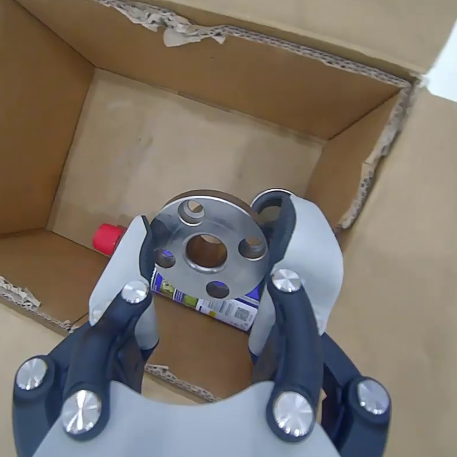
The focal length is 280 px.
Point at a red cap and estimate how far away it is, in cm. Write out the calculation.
Pixel: (105, 238)
Endpoints: (99, 251), (113, 226)
Size in pixels = √((113 − 99)² + (251 − 226)²) = 29 px
True size ≈ 3.2 cm
Distance = focal length × true size ÷ size in pixels = 280 × 3.2 ÷ 29 = 30.9 cm
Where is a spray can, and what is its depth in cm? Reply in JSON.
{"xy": [221, 309], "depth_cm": 27.7}
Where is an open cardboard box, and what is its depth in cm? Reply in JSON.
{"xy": [210, 68], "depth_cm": 22.4}
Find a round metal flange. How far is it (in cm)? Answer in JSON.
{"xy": [223, 219], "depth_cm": 14.0}
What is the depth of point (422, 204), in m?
0.154
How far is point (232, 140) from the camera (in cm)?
32.0
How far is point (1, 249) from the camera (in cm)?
28.1
